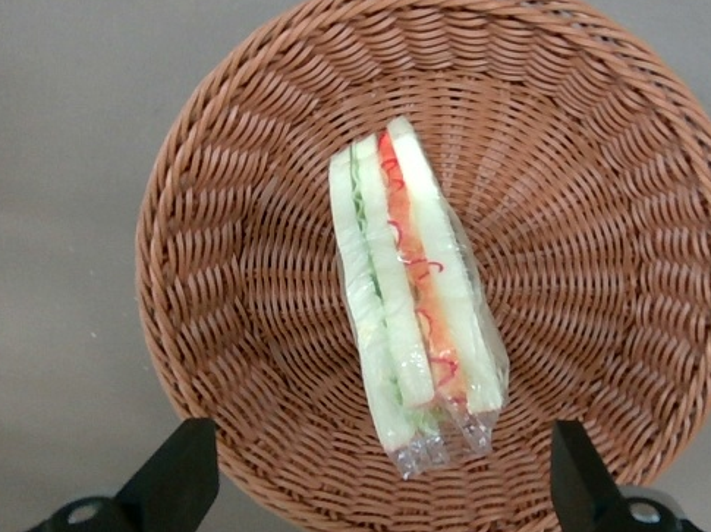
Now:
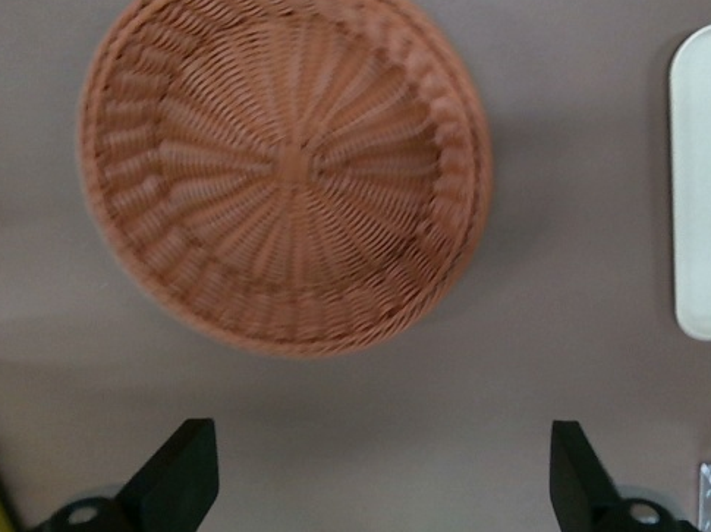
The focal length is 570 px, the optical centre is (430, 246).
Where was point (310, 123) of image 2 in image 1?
[478, 229]
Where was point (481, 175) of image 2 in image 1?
[707, 389]
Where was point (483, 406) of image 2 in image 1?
out of view
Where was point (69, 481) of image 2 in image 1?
out of view
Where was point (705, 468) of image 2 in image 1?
out of view
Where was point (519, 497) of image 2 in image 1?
out of view
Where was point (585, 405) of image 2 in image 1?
out of view
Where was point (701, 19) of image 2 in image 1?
out of view
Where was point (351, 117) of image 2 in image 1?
[535, 241]
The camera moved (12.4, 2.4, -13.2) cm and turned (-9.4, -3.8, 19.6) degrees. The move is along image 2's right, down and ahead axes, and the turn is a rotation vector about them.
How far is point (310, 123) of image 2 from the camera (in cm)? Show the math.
Same point in image 1: (478, 229)
Lens distortion: small
Without the rotation = (478, 229) rotated by (9.4, 3.8, -19.6) degrees = (492, 113)
Shift in x = 492 - 310 = 182 px
Pixels from centre = 492 - 430 = 62 px
Depth = (focal length * move right - pixels from centre * move ahead) / shift = (570 * 12.4 - 62 * (-13.2)) / 182 = (7068 - (-818.4)) / 182 = 7886.4 / 182 = 43.3 cm
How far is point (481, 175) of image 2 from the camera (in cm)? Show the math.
Same point in image 1: (707, 389)
Lens distortion: small
Without the rotation = (707, 389) rotated by (9.4, 3.8, -19.6) degrees = (768, 189)
Shift in x = 768 - 481 = 287 px
Pixels from centre = 768 - 430 = 338 px
Depth = (focal length * move right - pixels from centre * move ahead) / shift = (570 * 12.4 - 338 * (-13.2)) / 287 = (7068 - (-4461.6)) / 287 = 11529.6 / 287 = 40.2 cm
